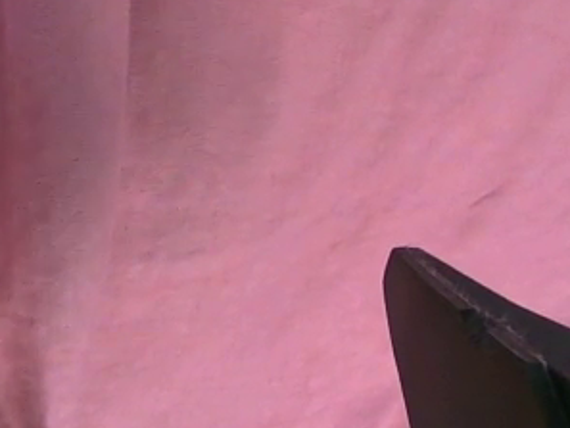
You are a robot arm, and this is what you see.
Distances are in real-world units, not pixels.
I'd like to know the distance between the spot at x=79, y=300 and the spot at x=139, y=354. Answer: Around 4.4 cm
Is the spot at x=540, y=185 nearer the camera than the spot at x=79, y=300, or is it the reverse? Answer: The spot at x=79, y=300
Estimate the distance that separates the spot at x=281, y=402 and the spot at x=405, y=283. Answer: Around 12.9 cm
I'd like the distance from the camera to the spot at x=290, y=313. Answer: Around 23.7 cm
Give the 3D distance separating the spot at x=540, y=185 and the spot at x=190, y=411. Answer: Around 13.8 cm
Estimate how far from the lens the spot at x=190, y=411 is. Answer: Around 24.0 cm
Which one's nearer, the spot at x=405, y=283 or the spot at x=281, y=402? Answer: The spot at x=405, y=283
